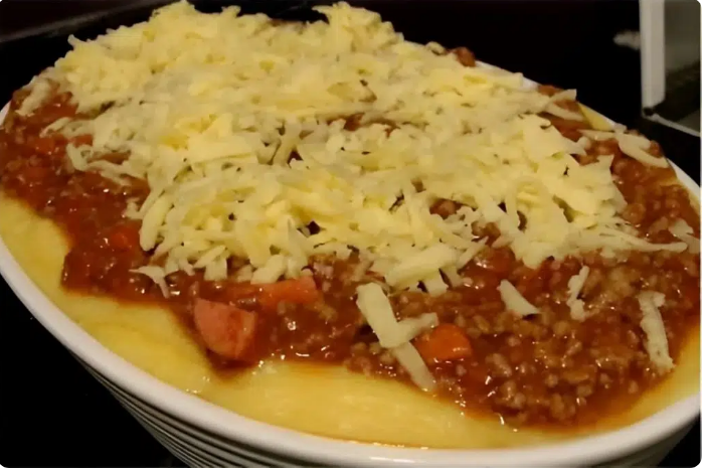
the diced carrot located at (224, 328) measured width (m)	0.02
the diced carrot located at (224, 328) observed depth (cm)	41
